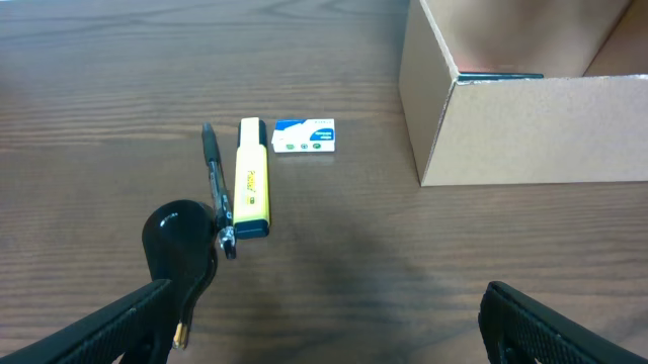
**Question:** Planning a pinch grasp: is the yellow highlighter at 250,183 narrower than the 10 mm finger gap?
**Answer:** No

